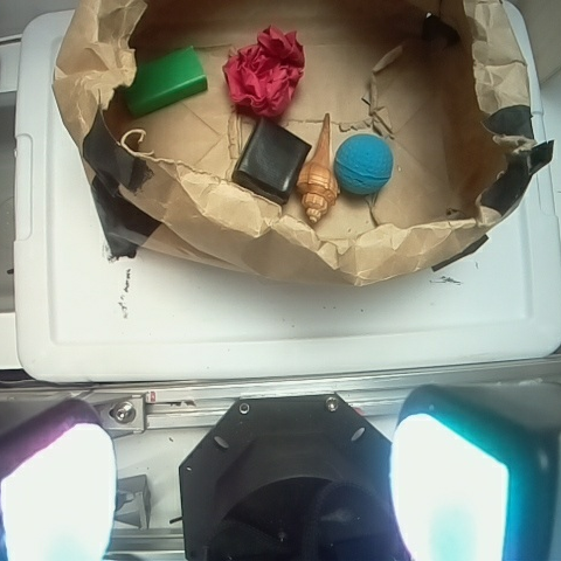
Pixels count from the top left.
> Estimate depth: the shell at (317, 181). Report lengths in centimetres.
Looks like 25.4 cm.
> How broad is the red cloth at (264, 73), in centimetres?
Probably around 4.6 cm.
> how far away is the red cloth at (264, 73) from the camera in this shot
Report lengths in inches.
Maybe 10.2 in.
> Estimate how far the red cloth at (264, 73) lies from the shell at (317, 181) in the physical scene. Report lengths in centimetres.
Looks like 8.5 cm.
